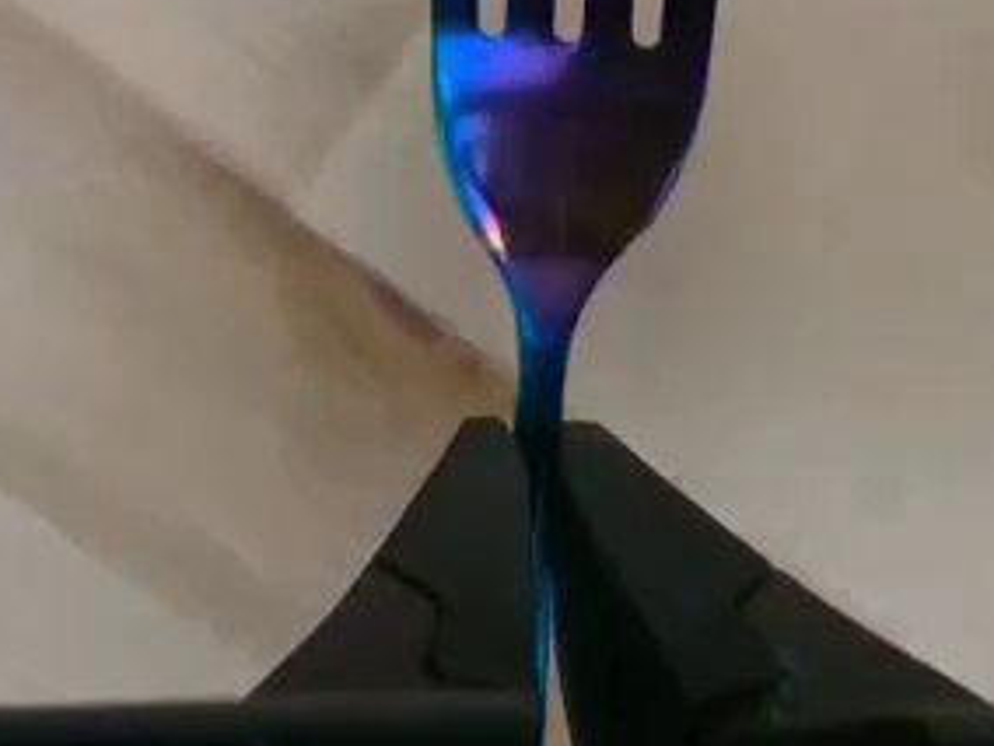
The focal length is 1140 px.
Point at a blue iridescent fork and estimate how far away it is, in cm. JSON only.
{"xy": [565, 110], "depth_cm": 9.9}
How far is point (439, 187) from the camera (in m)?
0.12
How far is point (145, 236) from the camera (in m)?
0.12
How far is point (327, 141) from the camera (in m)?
0.12
